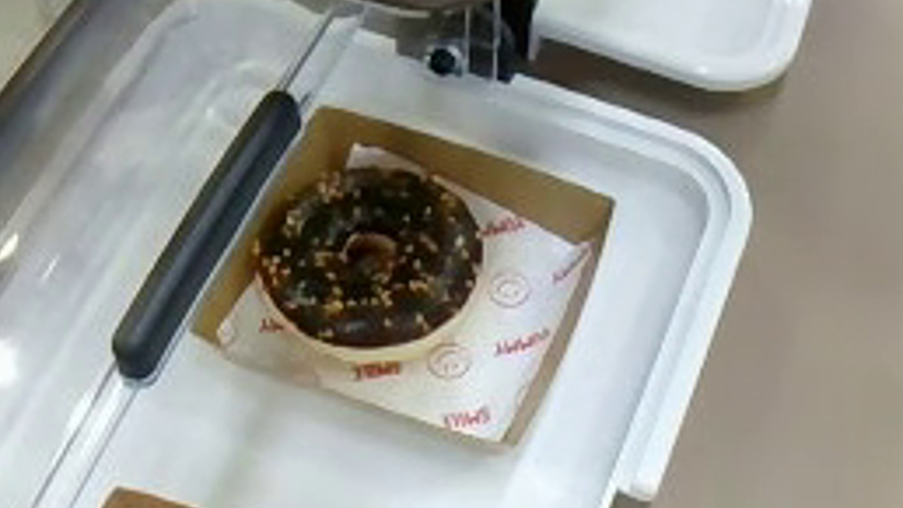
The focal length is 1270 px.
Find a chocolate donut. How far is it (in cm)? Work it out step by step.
Location: (365, 261)
Edges: (257, 261), (481, 261)
Span in the image = 481 − 257 = 224 px
True span ≈ 9.3 cm
Distance from the camera = focal length × true span ÷ span in the image = 1270 × 9.3 ÷ 224 = 52.7 cm
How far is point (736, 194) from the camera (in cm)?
56.3
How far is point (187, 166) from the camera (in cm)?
55.9
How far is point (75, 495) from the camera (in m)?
0.479
